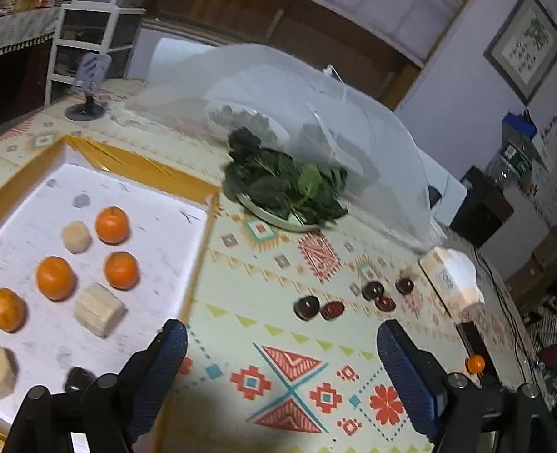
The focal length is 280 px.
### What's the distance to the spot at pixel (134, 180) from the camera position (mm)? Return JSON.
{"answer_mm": 316}

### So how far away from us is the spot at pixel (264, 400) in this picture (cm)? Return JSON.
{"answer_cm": 20.8}

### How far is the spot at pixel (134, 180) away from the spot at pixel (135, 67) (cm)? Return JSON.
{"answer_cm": 140.0}

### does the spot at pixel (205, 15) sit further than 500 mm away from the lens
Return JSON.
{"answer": true}

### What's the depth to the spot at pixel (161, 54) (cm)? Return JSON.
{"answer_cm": 75.0}

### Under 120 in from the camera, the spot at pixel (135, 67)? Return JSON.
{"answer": true}

